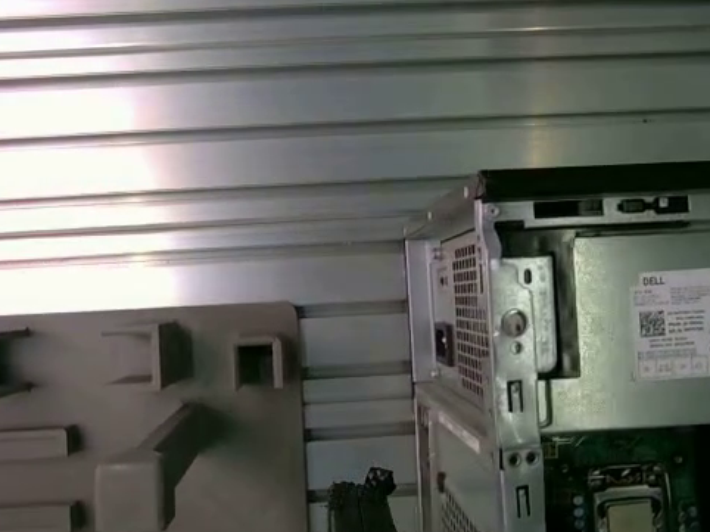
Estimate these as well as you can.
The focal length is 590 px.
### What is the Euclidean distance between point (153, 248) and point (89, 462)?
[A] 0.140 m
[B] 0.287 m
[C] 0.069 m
A

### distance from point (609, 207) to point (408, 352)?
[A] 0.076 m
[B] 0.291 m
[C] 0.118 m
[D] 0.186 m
D

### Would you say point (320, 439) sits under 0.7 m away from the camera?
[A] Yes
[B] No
A

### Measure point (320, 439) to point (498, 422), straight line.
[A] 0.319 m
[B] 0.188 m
B

